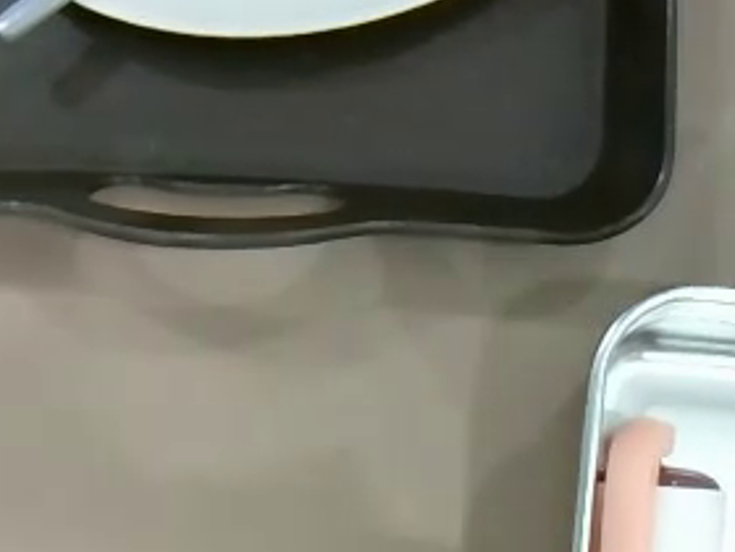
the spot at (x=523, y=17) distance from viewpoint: 32 centimeters
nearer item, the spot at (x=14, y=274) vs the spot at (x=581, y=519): The spot at (x=581, y=519)
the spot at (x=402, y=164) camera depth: 31 centimeters
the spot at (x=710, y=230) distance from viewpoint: 31 centimeters
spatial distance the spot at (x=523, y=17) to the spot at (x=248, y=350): 15 centimeters
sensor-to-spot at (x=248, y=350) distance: 30 centimeters
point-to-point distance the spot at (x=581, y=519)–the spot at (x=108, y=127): 20 centimeters
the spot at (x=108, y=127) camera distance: 32 centimeters
